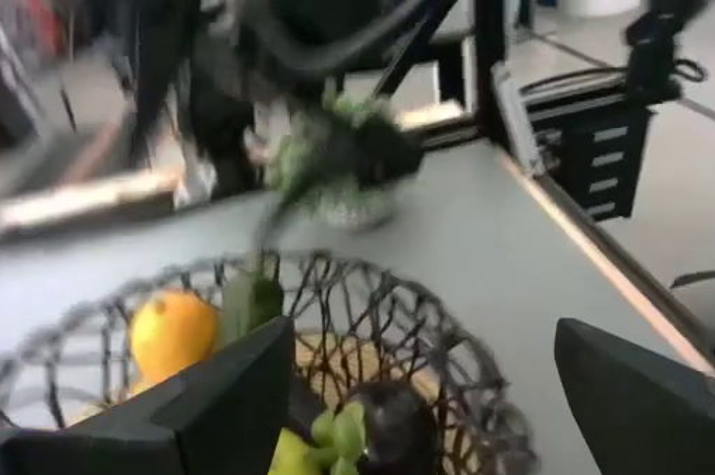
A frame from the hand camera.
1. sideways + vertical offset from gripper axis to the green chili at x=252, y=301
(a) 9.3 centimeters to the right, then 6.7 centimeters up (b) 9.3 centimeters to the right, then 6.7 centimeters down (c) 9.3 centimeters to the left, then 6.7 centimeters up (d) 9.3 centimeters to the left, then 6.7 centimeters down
(d)
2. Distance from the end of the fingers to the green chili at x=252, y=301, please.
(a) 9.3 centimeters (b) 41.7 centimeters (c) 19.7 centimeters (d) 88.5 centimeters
(c)
